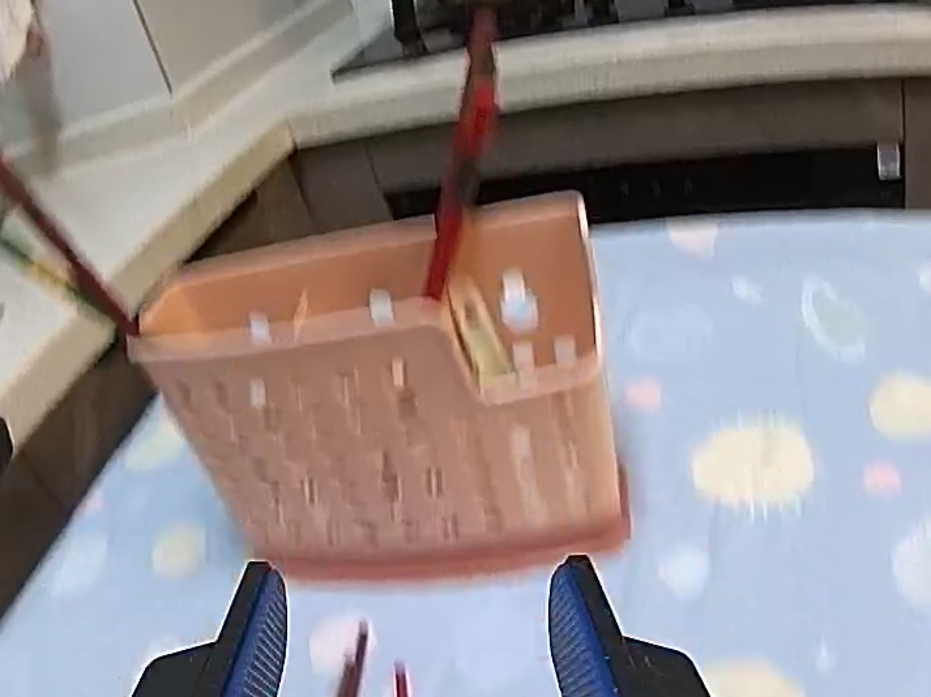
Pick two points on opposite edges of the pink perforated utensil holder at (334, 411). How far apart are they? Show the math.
True size ≈ 15.6 cm
Edge pixels: (348, 233), (407, 575)
Apparent size = sqrt((407 - 348)^2 + (575 - 233)^2) = 347 px
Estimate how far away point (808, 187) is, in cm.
77.0
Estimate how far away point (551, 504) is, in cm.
33.6
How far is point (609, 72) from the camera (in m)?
0.748
